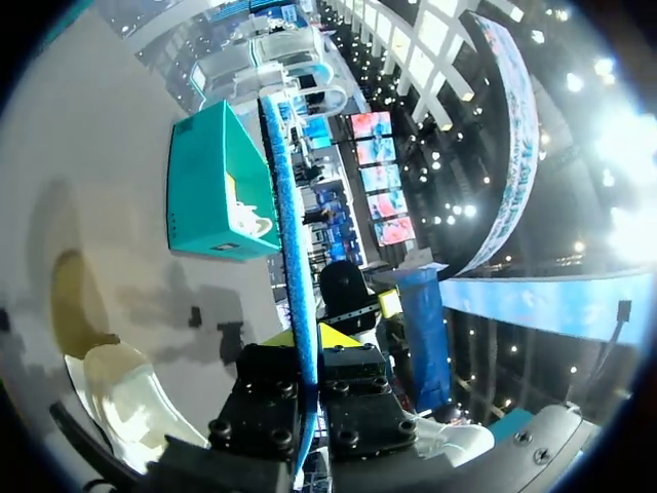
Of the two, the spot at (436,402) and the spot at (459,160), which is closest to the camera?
The spot at (436,402)

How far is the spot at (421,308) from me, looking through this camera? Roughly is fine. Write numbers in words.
Two hundred twenty-two centimetres

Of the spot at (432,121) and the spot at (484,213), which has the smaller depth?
The spot at (484,213)

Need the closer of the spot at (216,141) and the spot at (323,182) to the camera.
The spot at (216,141)

